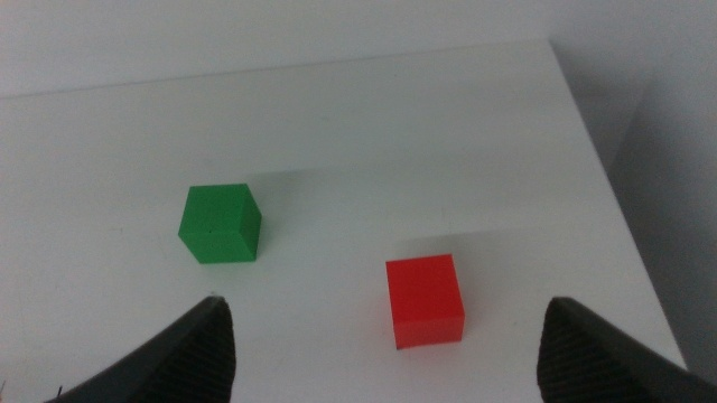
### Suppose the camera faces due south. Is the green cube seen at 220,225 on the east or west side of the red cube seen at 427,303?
east

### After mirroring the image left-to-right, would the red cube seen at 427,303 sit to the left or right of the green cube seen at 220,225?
left

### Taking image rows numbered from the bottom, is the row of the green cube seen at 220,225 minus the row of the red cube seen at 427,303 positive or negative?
positive

